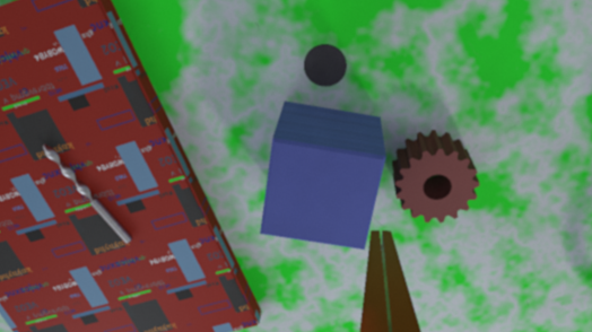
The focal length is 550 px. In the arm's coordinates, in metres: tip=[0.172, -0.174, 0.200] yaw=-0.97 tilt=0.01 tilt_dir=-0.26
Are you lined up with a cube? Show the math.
Cube: at (323, 175)
Where the gripper would land: (368, 105)
Error right in the image ≈ -0.020 m
Error up in the image ≈ -0.015 m
Image right, in the arm's axes = (cos(yaw), sin(yaw)) = (cos(-0.97), sin(-0.97)) = (0.565, -0.825)
Image up, in the arm's axes = (-sin(yaw), cos(yaw)) = (0.825, 0.565)
Move = error right · image right + error up · image up = -0.020 · (0.565, -0.825) + (-0.015) · (0.825, 0.565) = (-0.024, 0.008) m
Goal = tip + move = (0.172, -0.174) + (-0.024, 0.008) = (0.148, -0.166) m
Distance to move = √((-0.024)² + 0.008²) = 0.025 m
Lined up (within 0.02 m)? 0.025 ≥ 0.02, so no
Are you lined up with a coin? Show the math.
Coin: at (324, 64)
Where the gripper would land: (368, 105)
Error right in the image ≈ -0.022 m
Error up in the image ≈ 0.021 m
Image right, in the arm's axes = (cos(yaw), sin(yaw)) = (cos(-0.97), sin(-0.97)) = (0.565, -0.825)
Image up, in the arm's axes = (-sin(yaw), cos(yaw)) = (0.825, 0.565)
Move = error right · image right + error up · image up = -0.022 · (0.565, -0.825) + 0.021 · (0.825, 0.565) = (0.005, 0.030) m
Goal = tip + move = (0.172, -0.174) + (0.005, 0.030) = (0.177, -0.144) m
Distance to move = √(0.005² + 0.030²) = 0.030 m
Lined up (within 0.02 m)? 0.030 ≥ 0.02, so no
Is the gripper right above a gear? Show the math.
Gear: at (436, 189)
Where the gripper would land: (368, 105)
Error right in the image ≈ 0.036 m
Error up in the image ≈ -0.040 m
Image right, in the arm's axes = (cos(yaw), sin(yaw)) = (cos(-0.97), sin(-0.97)) = (0.565, -0.825)
Image up, in the arm's axes = (-sin(yaw), cos(yaw)) = (0.825, 0.565)
Move = error right · image right + error up · image up = 0.036 · (0.565, -0.825) + (-0.040) · (0.825, 0.565) = (-0.013, -0.052) m
Goal = tip + move = (0.172, -0.174) + (-0.013, -0.052) = (0.159, -0.226) m
Distance to move = √((-0.013)² + (-0.052)²) = 0.054 m
Lined up (within 0.02 m)? 0.054 ≥ 0.02, so no
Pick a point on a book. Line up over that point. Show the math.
Book: at (125, 160)
Where the gripper would land: (368, 105)
Error right in the image ≈ -0.122 m
Error up in the image ≈ -0.028 m
Image right, in the arm's axes = (cos(yaw), sin(yaw)) = (cos(-0.97), sin(-0.97)) = (0.565, -0.825)
Image up, in the arm's axes = (-sin(yaw), cos(yaw)) = (0.825, 0.565)
Move = error right · image right + error up · image up = -0.122 · (0.565, -0.825) + (-0.028) · (0.825, 0.565) = (-0.092, 0.085) m
Goal = tip + move = (0.172, -0.174) + (-0.092, 0.085) = (0.080, -0.089) m
Distance to move = √((-0.092)² + 0.085²) = 0.125 m
Lined up before moving (within 0.02 m)? 0.125 ≥ 0.02, so no
